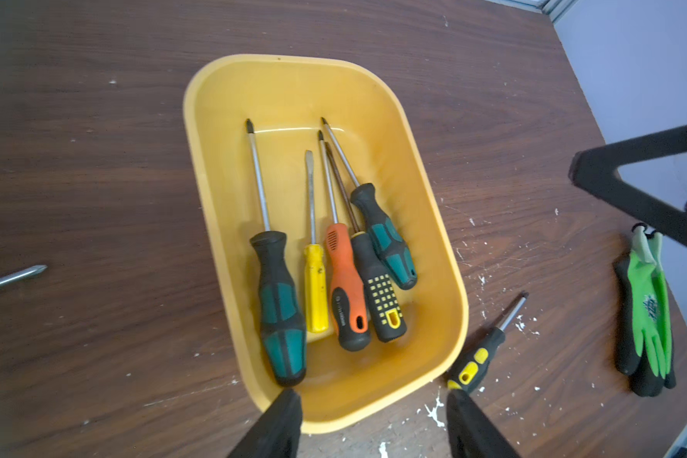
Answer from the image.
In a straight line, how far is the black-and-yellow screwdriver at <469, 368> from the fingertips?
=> 18.7cm
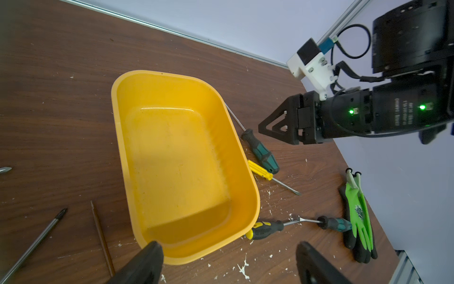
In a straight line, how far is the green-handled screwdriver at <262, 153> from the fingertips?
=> 26.1cm
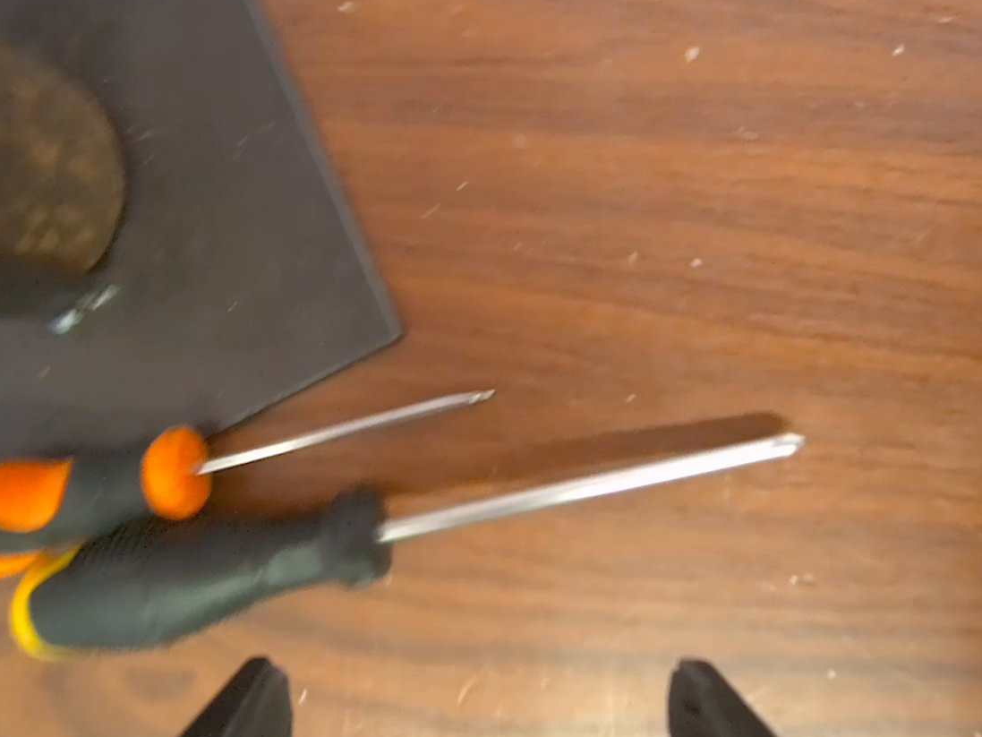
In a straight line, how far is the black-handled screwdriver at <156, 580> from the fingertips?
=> 8.2cm
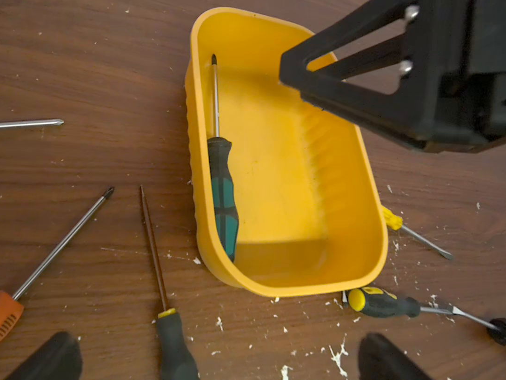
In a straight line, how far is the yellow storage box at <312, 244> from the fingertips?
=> 24.0cm
